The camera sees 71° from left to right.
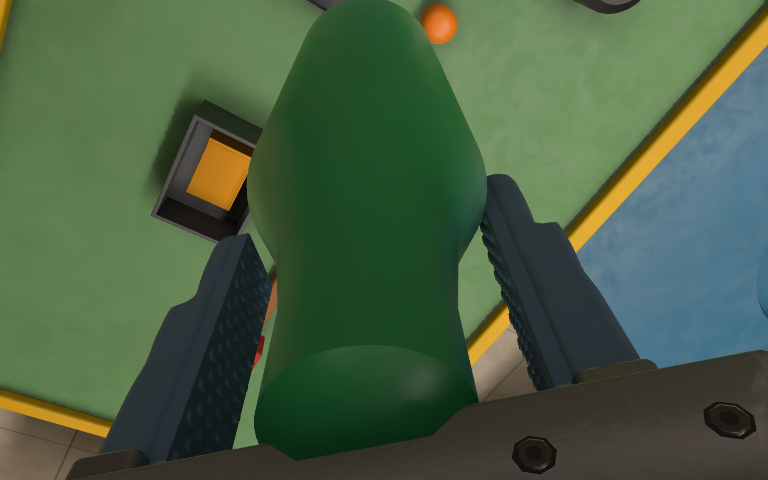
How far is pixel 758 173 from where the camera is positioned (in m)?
0.759

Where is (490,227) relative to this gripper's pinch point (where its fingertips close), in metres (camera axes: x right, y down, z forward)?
(0.030, -0.002, -0.028)

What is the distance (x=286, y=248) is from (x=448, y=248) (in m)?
0.028

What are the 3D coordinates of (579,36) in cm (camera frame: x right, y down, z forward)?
(21.3, -22.2, 58.9)

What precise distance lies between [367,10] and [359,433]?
0.156 m

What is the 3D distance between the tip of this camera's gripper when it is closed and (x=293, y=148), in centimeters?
5.2

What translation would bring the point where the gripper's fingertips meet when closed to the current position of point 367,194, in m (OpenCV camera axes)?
(0.002, -0.006, -0.063)

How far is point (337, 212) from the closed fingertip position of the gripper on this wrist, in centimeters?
6.5

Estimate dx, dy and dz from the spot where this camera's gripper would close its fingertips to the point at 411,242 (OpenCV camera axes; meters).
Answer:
(0.009, 0.002, -0.069)

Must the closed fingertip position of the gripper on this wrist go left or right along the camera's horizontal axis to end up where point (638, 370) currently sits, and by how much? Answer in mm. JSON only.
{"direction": "right", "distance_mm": 42}

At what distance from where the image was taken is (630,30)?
23.16 inches

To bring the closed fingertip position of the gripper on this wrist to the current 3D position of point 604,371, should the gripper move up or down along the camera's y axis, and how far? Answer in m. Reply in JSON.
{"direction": "down", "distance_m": 0.021}

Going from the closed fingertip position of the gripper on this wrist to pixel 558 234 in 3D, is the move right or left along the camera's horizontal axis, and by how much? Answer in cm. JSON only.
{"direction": "right", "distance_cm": 4.2}

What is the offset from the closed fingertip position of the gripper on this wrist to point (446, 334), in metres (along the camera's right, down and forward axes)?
(0.013, 0.014, -0.083)

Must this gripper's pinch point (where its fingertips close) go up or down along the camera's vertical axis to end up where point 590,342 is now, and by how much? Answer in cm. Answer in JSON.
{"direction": "down", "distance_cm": 1.8}

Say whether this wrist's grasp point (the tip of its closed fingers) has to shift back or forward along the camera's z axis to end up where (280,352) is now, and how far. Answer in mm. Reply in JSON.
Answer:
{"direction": "back", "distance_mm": 85}

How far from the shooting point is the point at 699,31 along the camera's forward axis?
0.593m

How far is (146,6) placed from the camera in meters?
0.548

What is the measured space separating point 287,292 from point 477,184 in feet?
0.176

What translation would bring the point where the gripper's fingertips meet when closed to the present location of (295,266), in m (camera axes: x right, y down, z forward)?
(-0.009, 0.006, -0.069)
